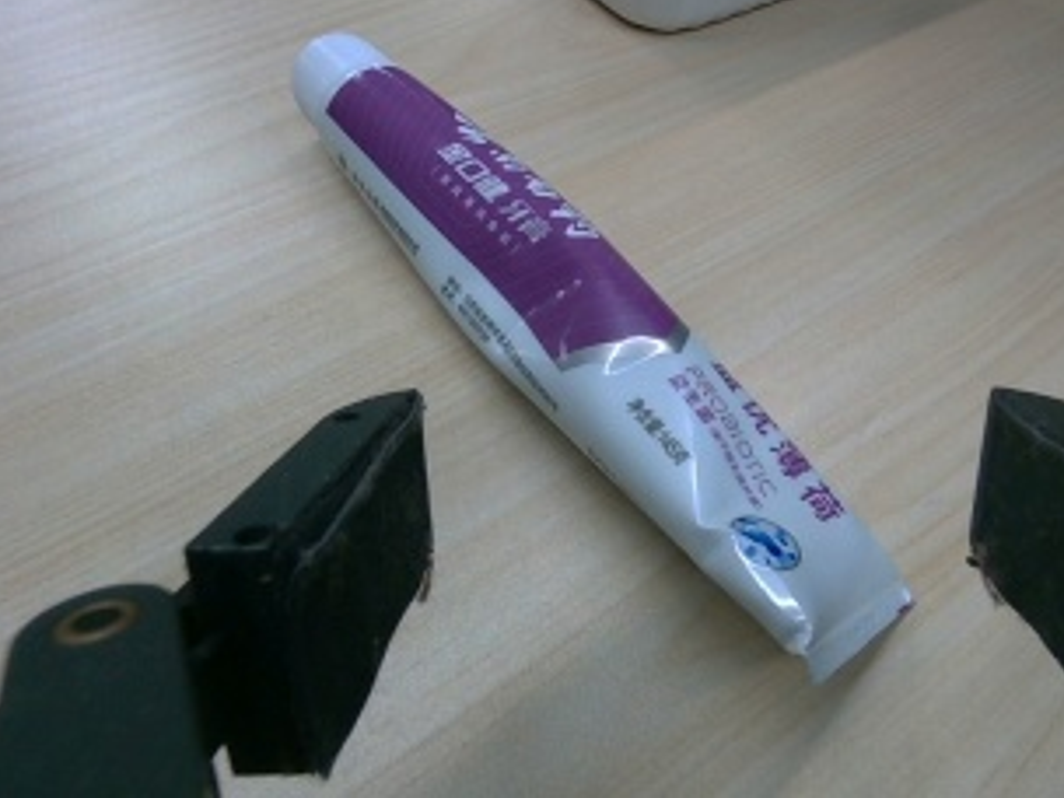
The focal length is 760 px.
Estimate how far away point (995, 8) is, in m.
0.293
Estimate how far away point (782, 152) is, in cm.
23.0
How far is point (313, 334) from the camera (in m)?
0.177
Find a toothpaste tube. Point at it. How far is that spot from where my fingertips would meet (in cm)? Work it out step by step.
Where the fingertips would meet: at (708, 428), depth ≈ 11.4 cm
Toothpaste tube: at (547, 299), depth ≈ 15.8 cm
Forward = object depth − fingertip depth = 15.8 − 11.4 = 4.4 cm
Right of the fingertips ≈ -3.0 cm
Down from the fingertips ≈ -2.4 cm
Straight-line distance = √(forward² + right² + down²) = √(4.4² + (-3.0)² + (-2.4)²) = 5.8 cm
